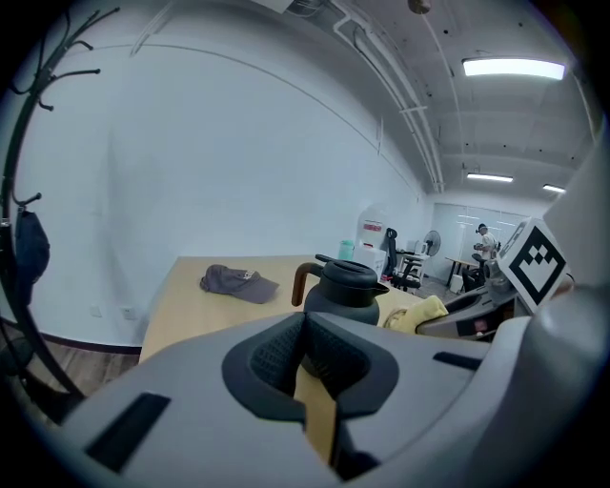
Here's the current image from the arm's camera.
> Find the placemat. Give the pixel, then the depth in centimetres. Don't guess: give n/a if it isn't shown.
n/a
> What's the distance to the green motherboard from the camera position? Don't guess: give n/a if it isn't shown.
n/a
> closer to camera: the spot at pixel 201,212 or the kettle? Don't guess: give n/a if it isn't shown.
The kettle.
